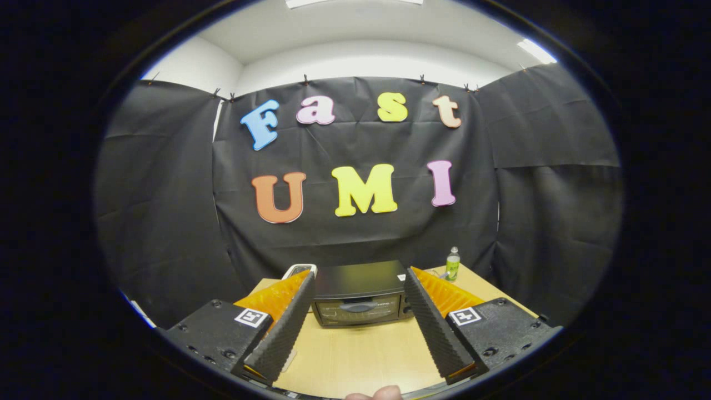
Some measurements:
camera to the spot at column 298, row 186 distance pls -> 0.931 meters
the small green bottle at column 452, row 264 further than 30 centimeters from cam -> Yes
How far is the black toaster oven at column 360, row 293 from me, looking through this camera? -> 0.459 meters
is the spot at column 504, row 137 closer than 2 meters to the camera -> Yes
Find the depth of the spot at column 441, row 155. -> 0.964 meters
